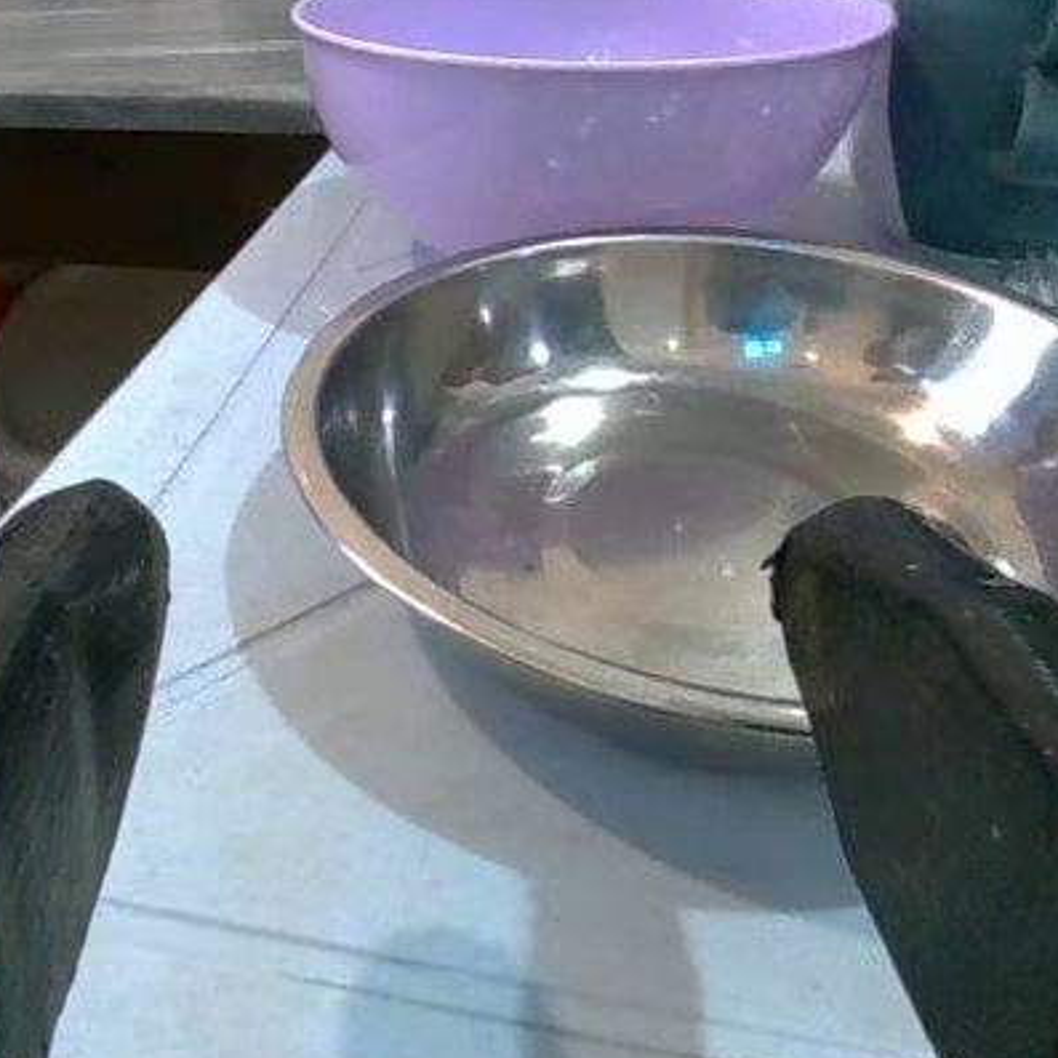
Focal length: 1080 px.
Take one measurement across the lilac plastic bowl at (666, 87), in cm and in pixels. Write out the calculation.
Actual size ≈ 12.5 cm
Edges: (322, 120), (871, 68)
Size in pixels = √((871 − 322)² + (120 − 68)²) = 551 px
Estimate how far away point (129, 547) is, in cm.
8.8
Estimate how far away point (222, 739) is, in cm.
15.7
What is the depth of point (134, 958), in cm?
12.8
